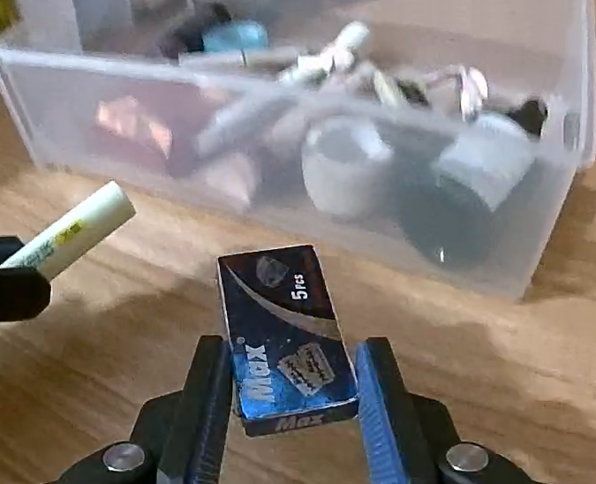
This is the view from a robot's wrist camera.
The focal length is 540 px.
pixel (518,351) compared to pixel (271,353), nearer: Pixel (271,353)
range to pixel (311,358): 0.125 m
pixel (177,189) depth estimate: 0.239 m
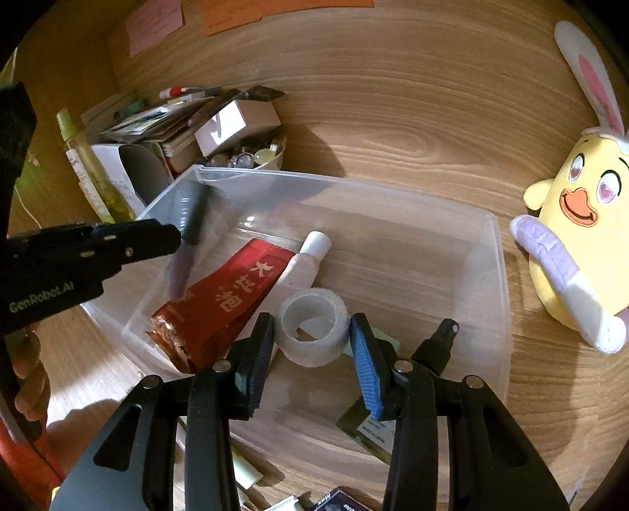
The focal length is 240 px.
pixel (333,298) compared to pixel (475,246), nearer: Pixel (333,298)
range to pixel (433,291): 0.180 m
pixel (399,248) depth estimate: 0.184 m
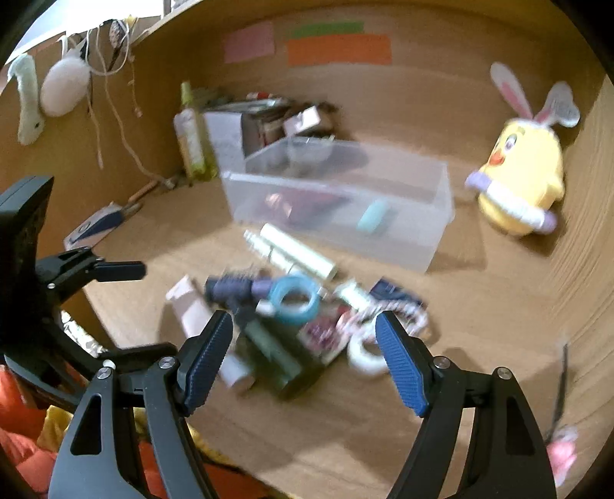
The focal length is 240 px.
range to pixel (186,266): 0.262 m
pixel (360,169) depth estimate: 0.345 m
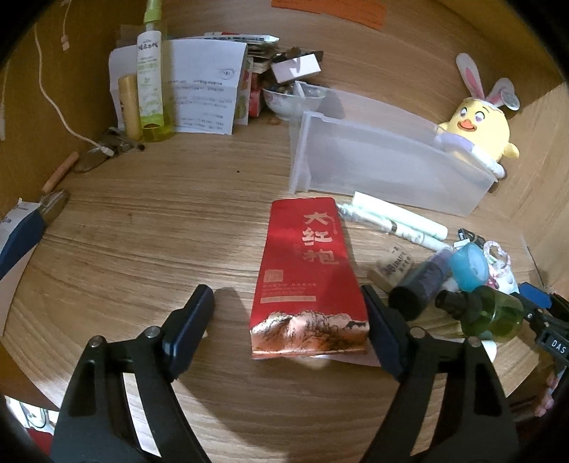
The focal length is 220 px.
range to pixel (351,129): 0.151 m
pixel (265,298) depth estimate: 0.098 m
